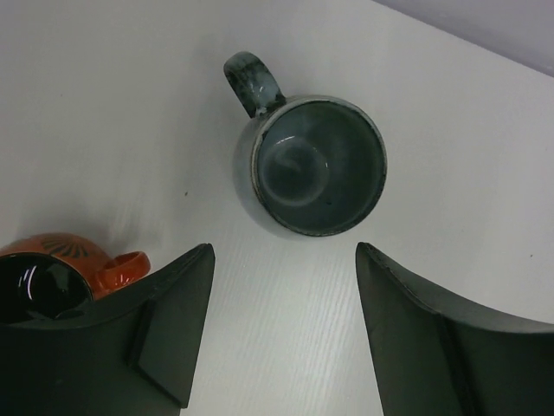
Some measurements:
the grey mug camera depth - 266mm
